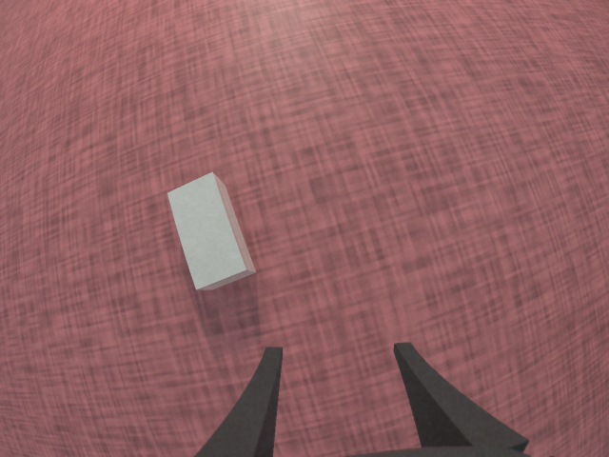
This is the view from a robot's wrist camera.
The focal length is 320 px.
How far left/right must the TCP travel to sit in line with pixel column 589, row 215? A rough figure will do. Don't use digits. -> Twenty-two centimetres to the right
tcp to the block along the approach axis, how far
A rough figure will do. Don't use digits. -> Six centimetres
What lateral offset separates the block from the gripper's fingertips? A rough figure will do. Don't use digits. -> Seven centimetres to the left
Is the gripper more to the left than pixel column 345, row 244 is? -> Yes
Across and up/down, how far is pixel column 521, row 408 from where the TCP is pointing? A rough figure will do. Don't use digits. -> Fourteen centimetres to the right / nine centimetres down
